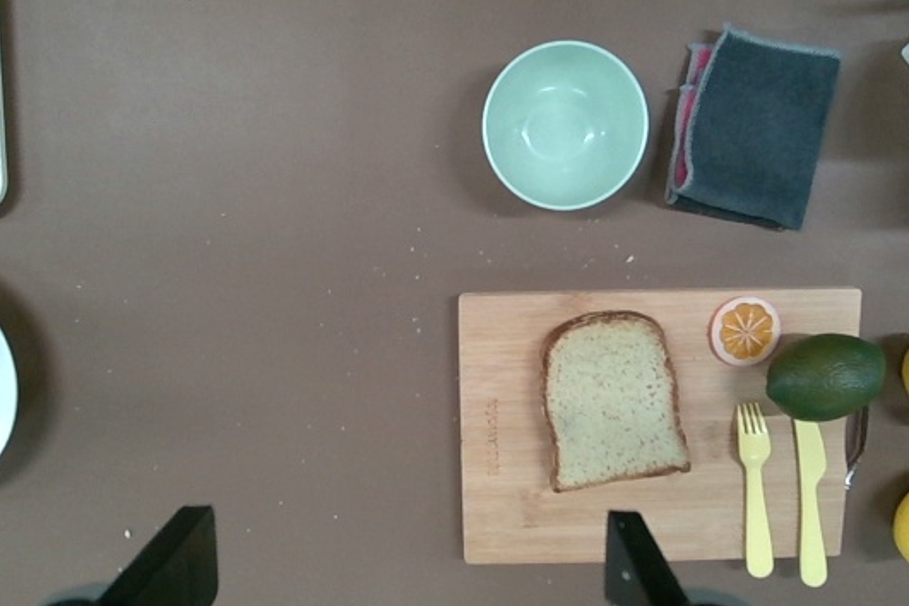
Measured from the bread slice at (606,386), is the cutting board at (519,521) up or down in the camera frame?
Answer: Down
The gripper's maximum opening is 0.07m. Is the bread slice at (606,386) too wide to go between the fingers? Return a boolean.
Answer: True
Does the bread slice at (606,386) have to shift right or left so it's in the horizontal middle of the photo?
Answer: Left
